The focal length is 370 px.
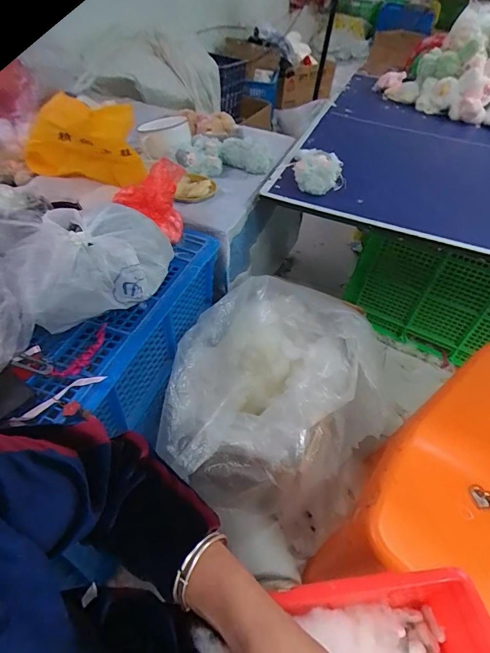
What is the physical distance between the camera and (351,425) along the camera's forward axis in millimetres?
805

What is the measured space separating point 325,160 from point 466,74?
97.8cm

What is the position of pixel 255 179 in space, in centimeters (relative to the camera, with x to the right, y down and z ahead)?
(2.8, -38.8, 98.0)

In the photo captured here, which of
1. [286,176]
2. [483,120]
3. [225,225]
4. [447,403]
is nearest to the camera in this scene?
[447,403]

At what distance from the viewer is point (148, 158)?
3.368 ft

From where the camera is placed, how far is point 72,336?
0.585 meters

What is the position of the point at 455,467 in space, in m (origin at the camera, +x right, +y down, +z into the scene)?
(0.407, 0.273, 0.719)

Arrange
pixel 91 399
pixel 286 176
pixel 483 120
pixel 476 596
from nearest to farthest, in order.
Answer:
pixel 476 596 < pixel 91 399 < pixel 286 176 < pixel 483 120

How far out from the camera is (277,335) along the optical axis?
82.6 cm

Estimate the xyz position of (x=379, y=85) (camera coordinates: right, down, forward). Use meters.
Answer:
(0.569, -1.021, 1.578)

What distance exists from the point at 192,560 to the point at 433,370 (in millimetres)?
1125

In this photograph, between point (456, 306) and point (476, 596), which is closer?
point (476, 596)

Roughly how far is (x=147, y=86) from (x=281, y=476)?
1.427 meters

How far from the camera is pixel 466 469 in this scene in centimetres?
71.2

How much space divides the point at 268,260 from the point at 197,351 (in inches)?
26.48

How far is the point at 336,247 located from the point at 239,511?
129.0 cm

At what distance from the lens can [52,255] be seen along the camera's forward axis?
51.2 cm

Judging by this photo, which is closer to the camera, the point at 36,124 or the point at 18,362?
the point at 18,362

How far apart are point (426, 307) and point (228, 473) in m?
0.873

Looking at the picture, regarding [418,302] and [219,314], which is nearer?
[219,314]

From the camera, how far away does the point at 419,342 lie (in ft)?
4.198

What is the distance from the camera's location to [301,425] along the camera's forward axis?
0.694 meters

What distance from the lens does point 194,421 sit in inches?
26.12
